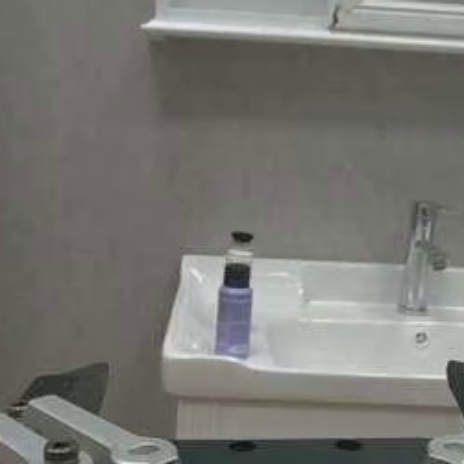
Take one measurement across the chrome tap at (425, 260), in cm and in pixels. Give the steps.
Real size ≈ 18.6 cm
Opposite edges: (419, 312), (432, 202)
Apparent size = √((432 − 419)² + (312 − 202)²) = 111 px
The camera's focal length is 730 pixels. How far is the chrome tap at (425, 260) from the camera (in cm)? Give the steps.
Distance from the camera = focal length × real size / apparent size = 730 × 18.6 / 111 = 122.3 cm
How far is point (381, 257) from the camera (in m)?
1.26
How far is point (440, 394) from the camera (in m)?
0.83
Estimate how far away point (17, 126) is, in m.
1.22
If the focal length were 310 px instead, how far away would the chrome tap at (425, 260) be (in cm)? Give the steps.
Distance from the camera = focal length × real size / apparent size = 310 × 18.6 / 111 = 51.9 cm
